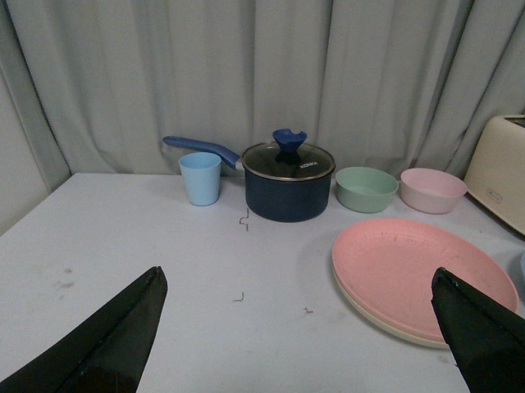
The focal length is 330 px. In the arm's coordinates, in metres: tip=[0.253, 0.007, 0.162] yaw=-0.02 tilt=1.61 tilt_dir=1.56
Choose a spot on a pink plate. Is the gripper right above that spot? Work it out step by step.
Pink plate: pixel (417, 270)
Going straight down, the gripper lands: below the picture
Error right in the picture ≈ 0.223 m
Error up in the picture ≈ 0.289 m
Picture right, in the arm's axes = (cos(yaw), sin(yaw)) = (cos(-0.02), sin(-0.02)) = (1.000, -0.020)
Picture up, in the arm's axes = (-sin(yaw), cos(yaw)) = (0.020, 1.000)
Move = error right * picture right + error up * picture up = 0.223 * (1.000, -0.020) + 0.289 * (0.020, 1.000) = (0.229, 0.285) m
New position = tip + move = (0.253, 0.007) + (0.229, 0.285) = (0.482, 0.292) m
Length of the move = sqrt(0.229^2 + 0.285^2) = 0.366 m
Lined up (within 0.02 m)? 0.366 >= 0.02, so no
